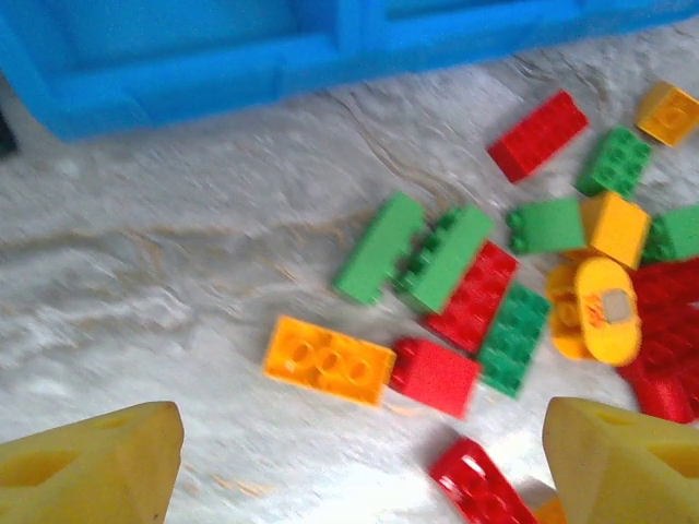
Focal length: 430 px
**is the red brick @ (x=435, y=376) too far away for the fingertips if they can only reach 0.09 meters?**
yes

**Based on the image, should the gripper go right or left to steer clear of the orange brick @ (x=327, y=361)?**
right

